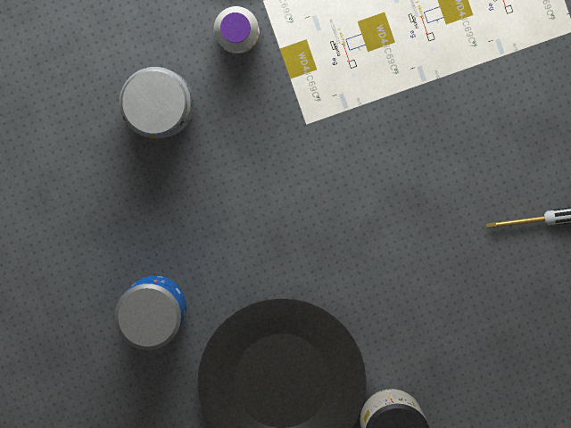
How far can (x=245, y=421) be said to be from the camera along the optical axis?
2.106 metres

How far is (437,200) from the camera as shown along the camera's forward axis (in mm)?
2104

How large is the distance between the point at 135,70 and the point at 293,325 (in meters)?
0.314

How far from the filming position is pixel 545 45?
2097 mm

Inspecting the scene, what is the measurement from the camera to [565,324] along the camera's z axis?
2.109 meters

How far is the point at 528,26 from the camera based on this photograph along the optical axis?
6.877 ft

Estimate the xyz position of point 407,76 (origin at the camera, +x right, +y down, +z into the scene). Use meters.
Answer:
(0.127, -0.144, 2.098)

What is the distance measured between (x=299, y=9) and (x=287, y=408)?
16.49 inches

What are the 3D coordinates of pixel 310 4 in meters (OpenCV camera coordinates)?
(0.027, -0.218, 2.095)

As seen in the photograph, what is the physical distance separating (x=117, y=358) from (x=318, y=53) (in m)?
0.383

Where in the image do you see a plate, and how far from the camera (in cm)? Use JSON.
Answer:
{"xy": [281, 369], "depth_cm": 210.7}

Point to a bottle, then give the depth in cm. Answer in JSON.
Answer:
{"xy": [236, 29], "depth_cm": 200.5}

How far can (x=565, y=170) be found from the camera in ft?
6.898

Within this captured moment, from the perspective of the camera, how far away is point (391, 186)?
210.3cm

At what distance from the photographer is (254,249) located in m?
2.106

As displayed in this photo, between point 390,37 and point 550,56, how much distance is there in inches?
6.62
